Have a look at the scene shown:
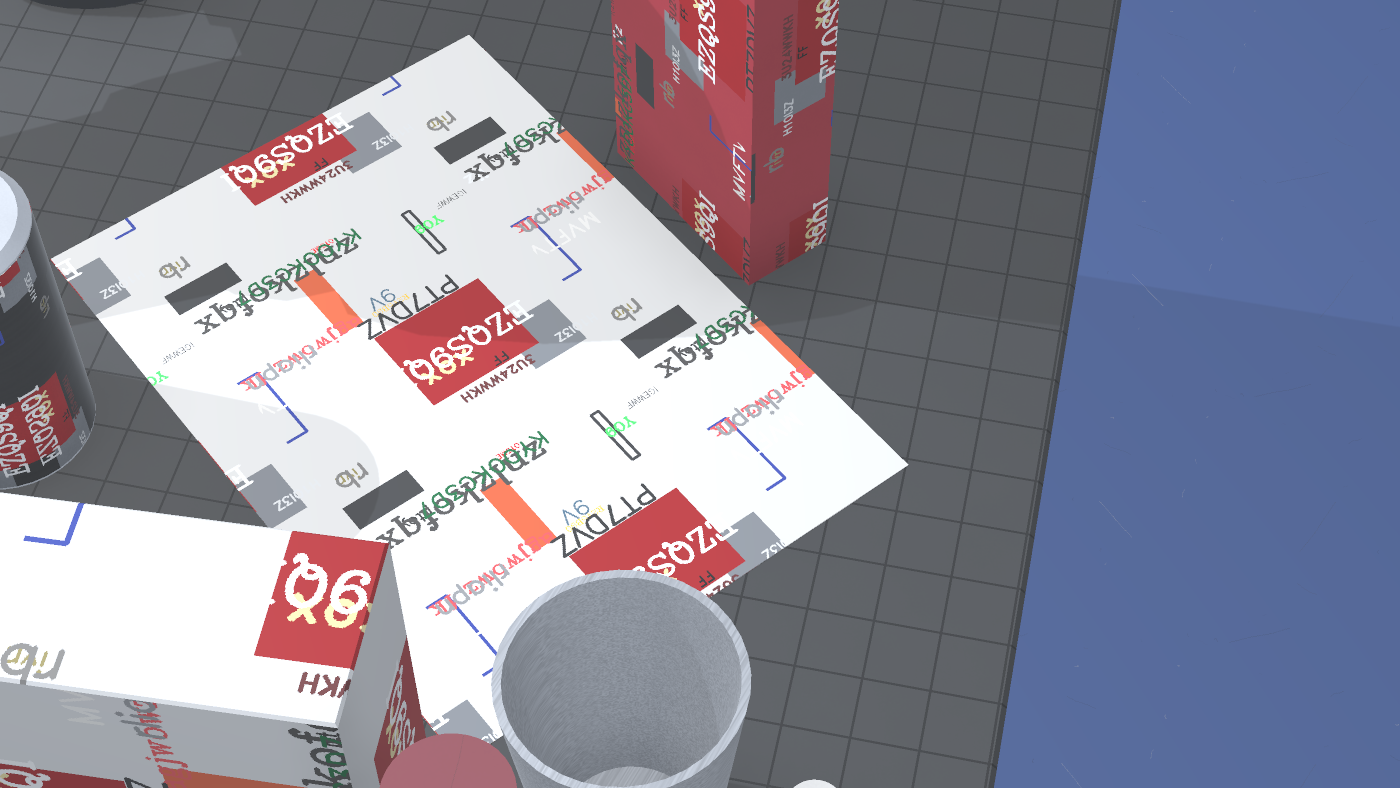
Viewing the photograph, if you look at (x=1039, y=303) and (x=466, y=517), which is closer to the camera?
(x=466, y=517)

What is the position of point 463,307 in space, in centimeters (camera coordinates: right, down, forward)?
(-9.6, -3.5, 100.1)

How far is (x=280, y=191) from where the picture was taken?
1.04 m

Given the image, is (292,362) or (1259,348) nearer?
(292,362)

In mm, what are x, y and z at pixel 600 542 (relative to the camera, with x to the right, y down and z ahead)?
(-38, 56, 932)

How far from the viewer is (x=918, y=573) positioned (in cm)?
92.4

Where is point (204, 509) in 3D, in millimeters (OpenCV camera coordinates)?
(-189, 44, 942)

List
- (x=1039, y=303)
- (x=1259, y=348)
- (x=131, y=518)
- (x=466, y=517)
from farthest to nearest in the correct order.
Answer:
(x=1259, y=348), (x=1039, y=303), (x=466, y=517), (x=131, y=518)

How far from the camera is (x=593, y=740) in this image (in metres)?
0.85

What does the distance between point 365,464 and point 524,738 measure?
0.19 m

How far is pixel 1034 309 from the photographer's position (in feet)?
3.28

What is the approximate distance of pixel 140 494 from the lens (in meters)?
0.95

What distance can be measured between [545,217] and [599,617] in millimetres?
268

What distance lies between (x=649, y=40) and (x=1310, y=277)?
116.2 centimetres

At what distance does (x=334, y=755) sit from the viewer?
0.58 meters

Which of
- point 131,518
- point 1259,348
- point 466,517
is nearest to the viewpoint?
point 131,518

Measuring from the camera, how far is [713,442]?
0.96 metres

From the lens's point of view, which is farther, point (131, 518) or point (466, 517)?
point (466, 517)

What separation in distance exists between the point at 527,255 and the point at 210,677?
1.503ft

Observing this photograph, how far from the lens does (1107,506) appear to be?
1.87 meters

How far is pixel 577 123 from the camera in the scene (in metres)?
1.06

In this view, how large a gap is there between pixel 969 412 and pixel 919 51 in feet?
0.65

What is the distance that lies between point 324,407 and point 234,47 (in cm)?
20.7
